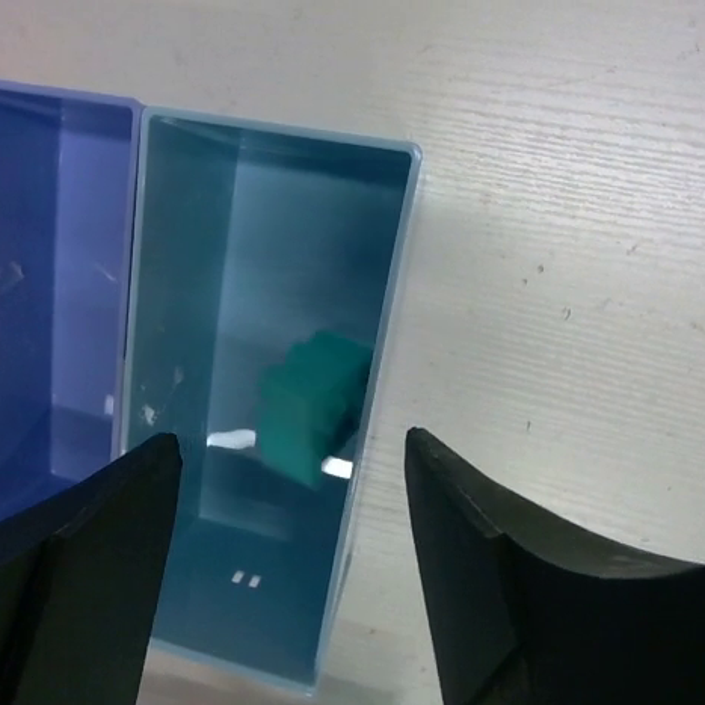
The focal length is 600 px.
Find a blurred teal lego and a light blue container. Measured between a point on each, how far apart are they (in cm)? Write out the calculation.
Blurred teal lego: at (313, 405), depth ≈ 21.6 cm
Light blue container: at (264, 197), depth ≈ 22.2 cm
Difference across the image ≈ 7.9 cm
Depth difference = 22.2 − 21.6 = 0.6 cm
Distance = √(difference across the image² + depth difference²) = √(7.9² + 0.6²) = 7.9 cm
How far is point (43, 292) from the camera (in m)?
0.24
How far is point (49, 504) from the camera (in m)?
0.10
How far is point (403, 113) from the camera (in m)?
0.21
